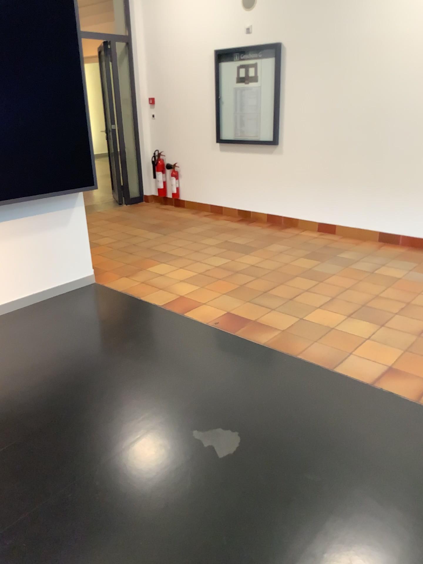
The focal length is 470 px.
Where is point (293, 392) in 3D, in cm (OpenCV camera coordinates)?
(45, 64, 256)

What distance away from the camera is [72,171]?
11.7 ft

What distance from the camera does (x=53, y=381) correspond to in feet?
8.85

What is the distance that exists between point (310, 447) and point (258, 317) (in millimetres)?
1397

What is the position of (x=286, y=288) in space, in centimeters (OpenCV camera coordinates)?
(65, 11, 396)

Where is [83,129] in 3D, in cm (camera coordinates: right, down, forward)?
(-98, -112, 358)

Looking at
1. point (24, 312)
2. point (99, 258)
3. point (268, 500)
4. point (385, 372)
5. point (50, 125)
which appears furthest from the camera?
point (99, 258)

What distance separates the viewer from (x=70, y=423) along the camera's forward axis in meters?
2.34

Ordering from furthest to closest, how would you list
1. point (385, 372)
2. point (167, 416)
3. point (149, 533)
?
point (385, 372) → point (167, 416) → point (149, 533)

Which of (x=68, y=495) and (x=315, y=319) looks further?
(x=315, y=319)

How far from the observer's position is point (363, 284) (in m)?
4.02

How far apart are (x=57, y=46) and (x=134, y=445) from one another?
2712 millimetres

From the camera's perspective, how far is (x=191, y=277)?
4.23 metres

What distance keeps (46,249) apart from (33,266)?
17 centimetres

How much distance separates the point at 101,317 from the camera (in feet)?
11.4

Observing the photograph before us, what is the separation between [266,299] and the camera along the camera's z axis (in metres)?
3.75

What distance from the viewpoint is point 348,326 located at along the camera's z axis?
328cm

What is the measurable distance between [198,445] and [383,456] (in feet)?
2.74

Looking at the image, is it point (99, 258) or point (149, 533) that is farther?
point (99, 258)

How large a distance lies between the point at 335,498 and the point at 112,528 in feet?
2.88

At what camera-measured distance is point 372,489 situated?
1905 millimetres

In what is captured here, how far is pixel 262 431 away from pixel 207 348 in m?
0.88

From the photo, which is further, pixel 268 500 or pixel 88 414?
pixel 88 414
